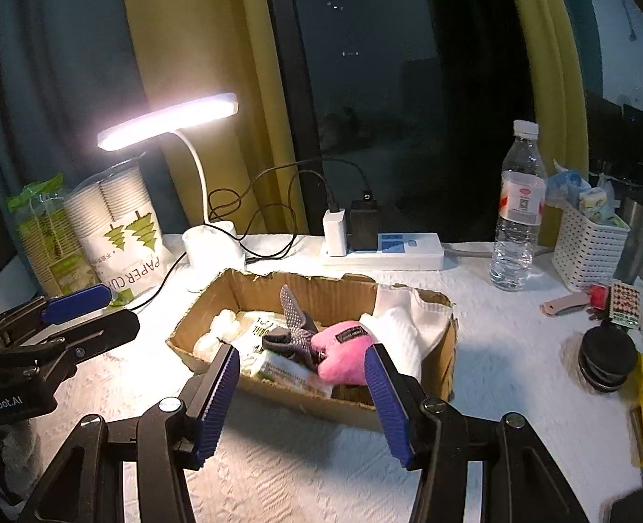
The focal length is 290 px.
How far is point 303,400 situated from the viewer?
0.662 ft

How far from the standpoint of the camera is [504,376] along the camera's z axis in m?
0.236

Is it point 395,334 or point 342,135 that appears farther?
point 342,135

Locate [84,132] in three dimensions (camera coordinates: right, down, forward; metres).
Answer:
(-0.547, -0.316, 0.445)

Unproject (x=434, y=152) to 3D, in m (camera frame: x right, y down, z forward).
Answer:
(0.331, -0.315, 0.741)

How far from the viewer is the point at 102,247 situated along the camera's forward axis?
14.00 inches

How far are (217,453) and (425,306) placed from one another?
236mm

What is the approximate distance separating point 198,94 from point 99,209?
284 millimetres

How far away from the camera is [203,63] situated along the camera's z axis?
418 mm

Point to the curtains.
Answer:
(195,63)

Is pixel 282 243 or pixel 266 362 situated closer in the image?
pixel 266 362

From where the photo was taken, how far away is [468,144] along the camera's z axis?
2.369 feet

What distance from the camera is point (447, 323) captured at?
233 mm

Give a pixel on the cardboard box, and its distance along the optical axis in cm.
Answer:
(356, 414), 19.3 cm

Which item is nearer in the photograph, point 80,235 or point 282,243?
point 80,235

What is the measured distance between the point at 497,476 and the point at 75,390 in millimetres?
450

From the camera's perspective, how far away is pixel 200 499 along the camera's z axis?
0.541 feet

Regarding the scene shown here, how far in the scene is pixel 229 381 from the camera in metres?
0.101

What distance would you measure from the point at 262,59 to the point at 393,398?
57.5 centimetres
